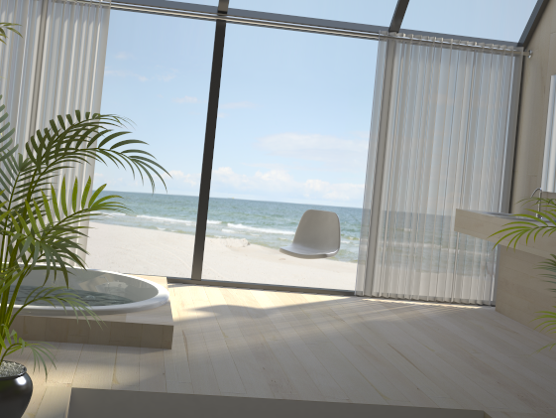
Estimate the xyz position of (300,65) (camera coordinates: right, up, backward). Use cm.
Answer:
(45, 281, -1701)

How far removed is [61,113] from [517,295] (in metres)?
3.65

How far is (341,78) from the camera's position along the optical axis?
17033mm

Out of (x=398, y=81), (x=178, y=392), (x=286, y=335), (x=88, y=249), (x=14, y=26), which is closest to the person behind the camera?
(x=178, y=392)

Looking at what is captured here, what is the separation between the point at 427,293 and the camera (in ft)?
22.9

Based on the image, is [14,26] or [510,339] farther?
[14,26]

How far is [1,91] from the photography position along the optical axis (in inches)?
252

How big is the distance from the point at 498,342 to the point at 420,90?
2.13m

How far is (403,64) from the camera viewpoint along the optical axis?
22.6 feet

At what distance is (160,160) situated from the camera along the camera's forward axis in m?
16.9

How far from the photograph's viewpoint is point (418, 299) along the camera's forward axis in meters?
7.10

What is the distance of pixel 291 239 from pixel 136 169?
10.9 feet

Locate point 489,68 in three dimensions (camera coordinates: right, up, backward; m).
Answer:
(1.68, 1.12, -6.93)

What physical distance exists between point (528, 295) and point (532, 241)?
3.37 feet

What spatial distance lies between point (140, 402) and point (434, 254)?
3695 mm

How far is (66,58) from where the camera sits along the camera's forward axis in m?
6.47

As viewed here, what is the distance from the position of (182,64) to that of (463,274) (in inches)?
426

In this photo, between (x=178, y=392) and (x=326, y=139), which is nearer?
(x=178, y=392)

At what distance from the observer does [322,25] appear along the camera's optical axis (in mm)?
6809

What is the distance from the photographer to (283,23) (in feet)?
21.8

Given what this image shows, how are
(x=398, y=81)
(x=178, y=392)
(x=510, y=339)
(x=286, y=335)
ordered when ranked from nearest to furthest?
(x=178, y=392) → (x=286, y=335) → (x=510, y=339) → (x=398, y=81)

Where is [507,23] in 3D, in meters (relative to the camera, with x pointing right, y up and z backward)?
(4.42, 3.55, -16.64)

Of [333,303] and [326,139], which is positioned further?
[326,139]
